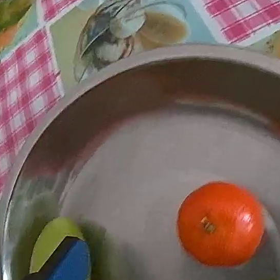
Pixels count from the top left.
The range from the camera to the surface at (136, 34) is 22 cm.
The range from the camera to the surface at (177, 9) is 21 cm.
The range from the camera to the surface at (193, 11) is 20 cm.
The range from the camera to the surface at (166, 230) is 17 cm.
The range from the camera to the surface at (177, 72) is 16 cm.
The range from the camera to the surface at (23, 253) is 19 cm.
